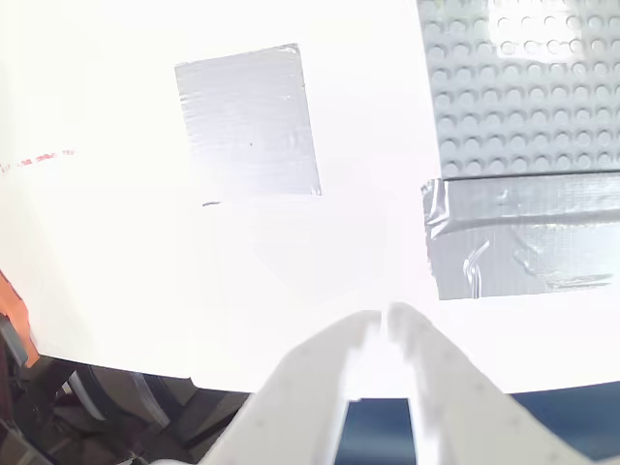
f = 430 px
Guess how far pixel <520, 197> is from the lens. I need it in cm.

18.3 cm

What's the camera's distance to pixel <356, 154> (cm)?

18.9 cm

Work out how far pixel <260, 140> is from the camera's viewpoint. I need it in cm.

19.4 cm

What's the camera depth reading for pixel <268, 276> (cm)?

21.6 cm

